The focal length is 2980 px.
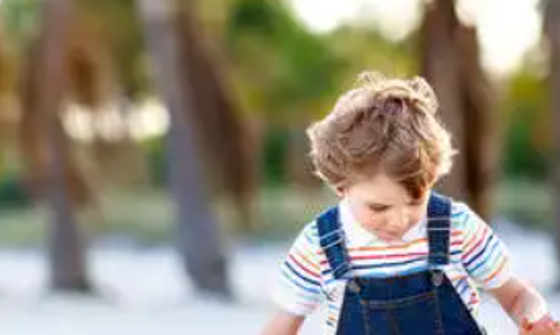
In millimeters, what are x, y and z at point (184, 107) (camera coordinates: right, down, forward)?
(-923, -581, 28887)

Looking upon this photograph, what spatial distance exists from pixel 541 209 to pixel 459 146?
164 ft

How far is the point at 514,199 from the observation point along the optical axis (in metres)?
77.8

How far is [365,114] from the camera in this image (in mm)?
5608

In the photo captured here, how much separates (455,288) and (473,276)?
4 centimetres

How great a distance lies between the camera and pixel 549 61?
28400 mm

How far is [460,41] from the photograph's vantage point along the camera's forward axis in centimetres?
2762

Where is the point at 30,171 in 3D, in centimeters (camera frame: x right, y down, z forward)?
(-289, 5, 3447)

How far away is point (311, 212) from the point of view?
70.7 metres

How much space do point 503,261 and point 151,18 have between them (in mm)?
22969

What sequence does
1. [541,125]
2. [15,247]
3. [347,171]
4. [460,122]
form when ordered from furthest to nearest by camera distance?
1. [15,247]
2. [541,125]
3. [460,122]
4. [347,171]

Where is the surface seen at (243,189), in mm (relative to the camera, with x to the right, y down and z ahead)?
(-341, 209, 28143)

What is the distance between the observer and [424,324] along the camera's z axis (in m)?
5.81

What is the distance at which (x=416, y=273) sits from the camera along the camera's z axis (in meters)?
5.81

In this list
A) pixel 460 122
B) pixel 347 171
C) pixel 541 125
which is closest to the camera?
pixel 347 171

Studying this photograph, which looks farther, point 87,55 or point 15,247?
point 15,247

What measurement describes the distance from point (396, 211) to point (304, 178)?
61.7 metres

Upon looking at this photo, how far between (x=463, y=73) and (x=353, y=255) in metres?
21.8

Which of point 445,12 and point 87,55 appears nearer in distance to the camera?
point 445,12

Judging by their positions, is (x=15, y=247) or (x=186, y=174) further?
(x=15, y=247)

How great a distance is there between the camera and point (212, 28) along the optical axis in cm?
5463

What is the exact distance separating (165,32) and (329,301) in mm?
22840

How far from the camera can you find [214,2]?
53.5 meters
